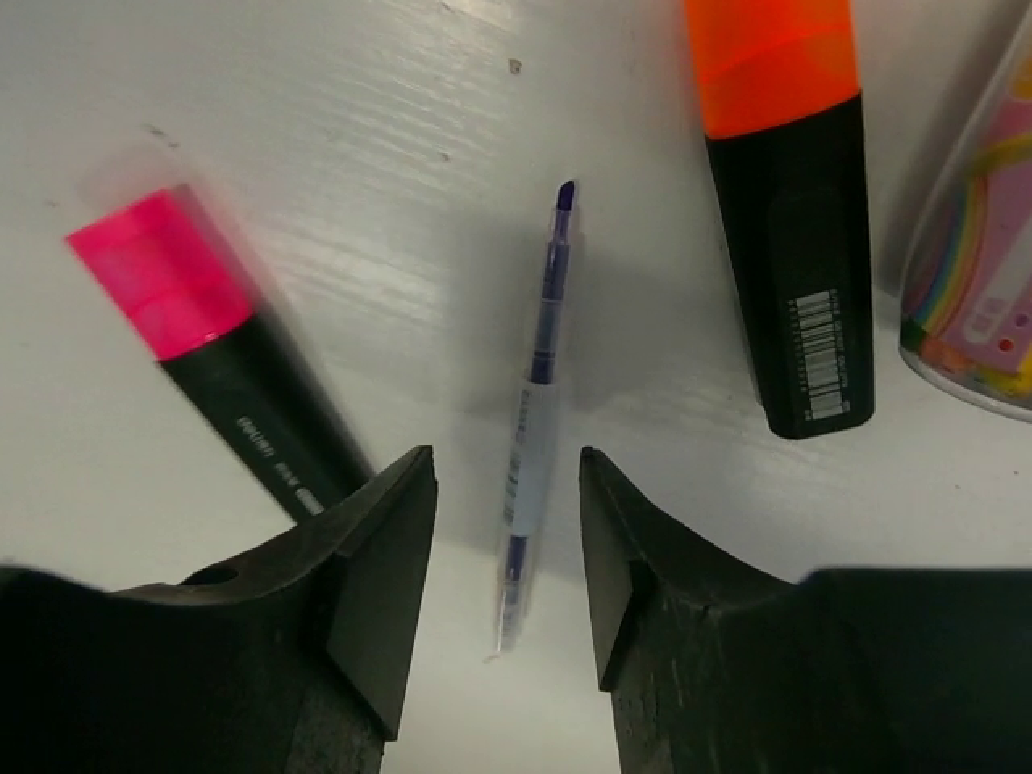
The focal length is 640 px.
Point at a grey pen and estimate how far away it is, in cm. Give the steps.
Position in the image: (532, 420)
Endpoints: (517, 415), (557, 422)
Size in pixels = sqrt((557 - 517)^2 + (422 - 415)^2) = 41 px
Actual size: about 1.0 cm
Depth = focal length * actual size / size in pixels = 640 * 1.0 / 41 = 15.6 cm
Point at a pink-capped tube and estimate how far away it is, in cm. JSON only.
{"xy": [250, 363], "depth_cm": 14.6}
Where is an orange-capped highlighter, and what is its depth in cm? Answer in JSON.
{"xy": [782, 212], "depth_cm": 11.8}
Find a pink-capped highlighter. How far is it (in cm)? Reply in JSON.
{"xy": [218, 363], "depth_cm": 14.4}
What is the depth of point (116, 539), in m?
0.20
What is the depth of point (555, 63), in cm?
12.2
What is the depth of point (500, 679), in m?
0.22
